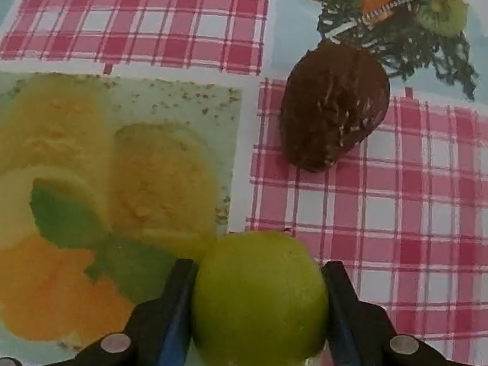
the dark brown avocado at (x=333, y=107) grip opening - 0.043 meters
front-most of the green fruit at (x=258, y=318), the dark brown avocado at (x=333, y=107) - the green fruit
